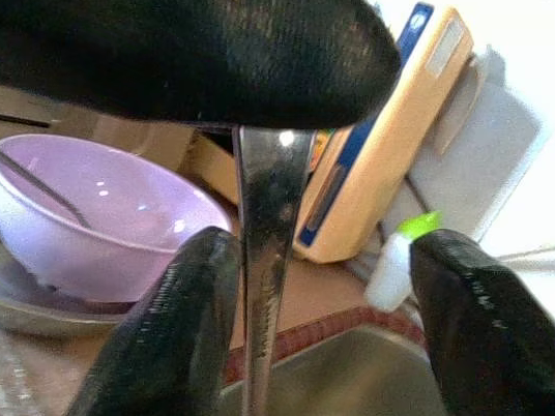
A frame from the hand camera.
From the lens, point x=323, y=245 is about 16.8 in away.
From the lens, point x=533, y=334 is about 2.4 in away.
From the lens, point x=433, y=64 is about 15.0 in away.
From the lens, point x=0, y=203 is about 8.1 in away.
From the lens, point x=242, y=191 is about 2.9 in away.
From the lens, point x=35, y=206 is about 7.6 in away.
